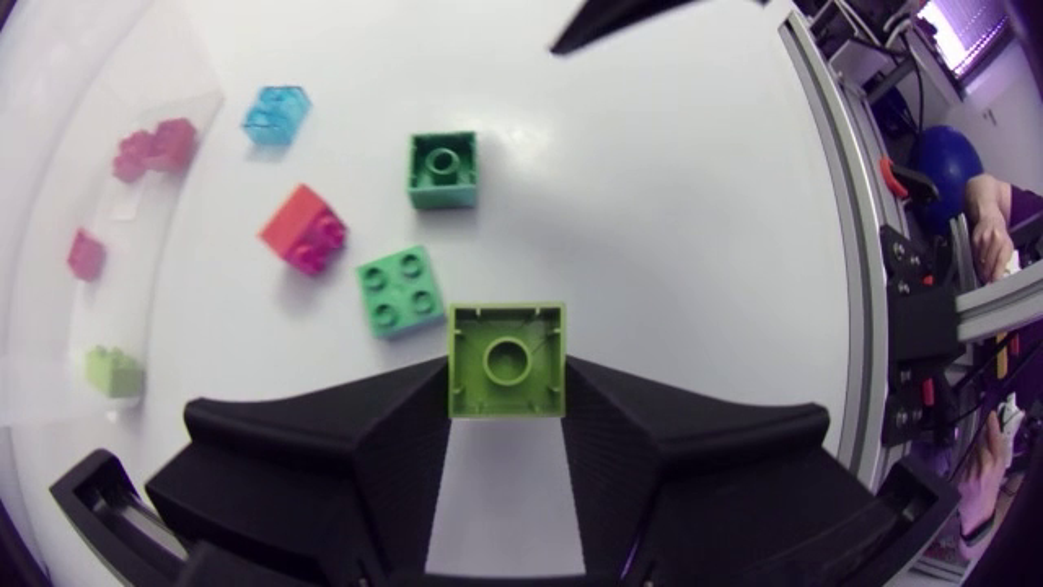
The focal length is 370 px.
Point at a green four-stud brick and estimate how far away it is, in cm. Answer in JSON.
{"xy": [401, 292], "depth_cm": 14.7}
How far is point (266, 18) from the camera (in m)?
0.219
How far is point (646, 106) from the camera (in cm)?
21.1
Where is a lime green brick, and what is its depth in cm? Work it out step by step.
Position in the image: (507, 359)
Opposite edges: (506, 305), (506, 416)
Span in the image = 416 - 305 = 111 px
Physical span: about 3.0 cm
Depth = focal length * physical span / span in the image = 370 * 3.0 / 111 = 10.0 cm
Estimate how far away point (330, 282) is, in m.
0.164
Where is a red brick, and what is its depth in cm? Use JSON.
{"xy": [302, 229], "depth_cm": 13.8}
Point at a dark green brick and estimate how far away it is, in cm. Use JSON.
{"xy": [440, 172], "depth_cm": 16.1}
